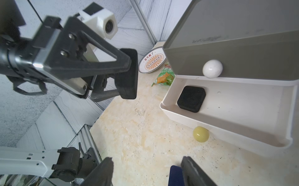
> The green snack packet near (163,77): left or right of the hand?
right
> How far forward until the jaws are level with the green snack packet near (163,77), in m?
0.362
